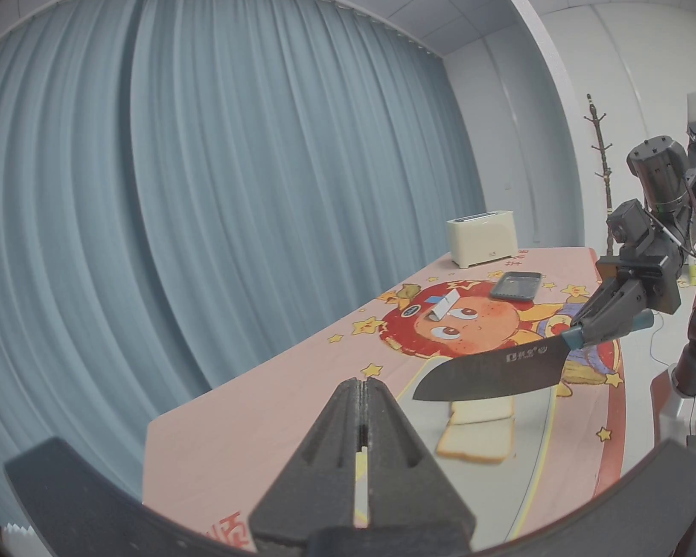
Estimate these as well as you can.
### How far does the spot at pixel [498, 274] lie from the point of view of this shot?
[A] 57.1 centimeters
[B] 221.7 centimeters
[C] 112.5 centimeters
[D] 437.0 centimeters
A

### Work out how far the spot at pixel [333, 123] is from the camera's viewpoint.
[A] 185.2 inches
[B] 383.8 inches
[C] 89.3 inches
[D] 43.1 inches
D

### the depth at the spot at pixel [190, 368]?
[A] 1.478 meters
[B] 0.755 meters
B

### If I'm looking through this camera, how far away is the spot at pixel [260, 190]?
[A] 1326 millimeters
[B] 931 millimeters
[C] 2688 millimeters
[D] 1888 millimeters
B

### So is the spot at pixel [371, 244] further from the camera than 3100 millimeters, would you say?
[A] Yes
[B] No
B

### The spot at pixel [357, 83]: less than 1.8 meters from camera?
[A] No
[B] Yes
B

